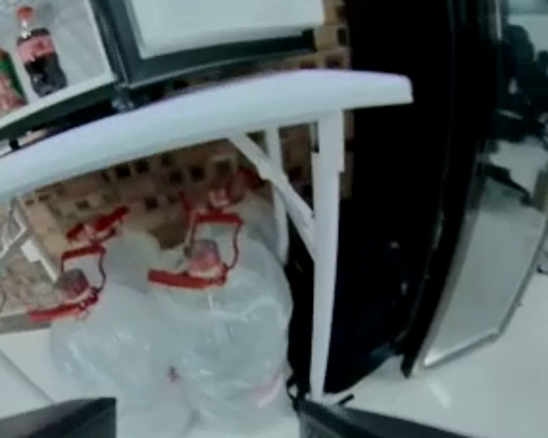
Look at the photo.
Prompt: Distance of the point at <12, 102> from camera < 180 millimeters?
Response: No.

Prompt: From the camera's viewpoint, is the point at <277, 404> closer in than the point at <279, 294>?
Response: No.

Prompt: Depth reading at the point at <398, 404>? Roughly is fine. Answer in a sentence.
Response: The point at <398, 404> is at a depth of 671 millimeters.

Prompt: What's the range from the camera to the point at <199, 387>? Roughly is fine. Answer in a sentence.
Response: Measured from the camera, the point at <199, 387> is 472 millimeters away.

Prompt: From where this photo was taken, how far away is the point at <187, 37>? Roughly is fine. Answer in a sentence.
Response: Judging by eye, the point at <187, 37> is 317 millimeters from the camera.

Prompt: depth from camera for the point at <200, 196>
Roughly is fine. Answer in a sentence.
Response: From where the picture was taken, the point at <200, 196> is about 747 millimeters away.

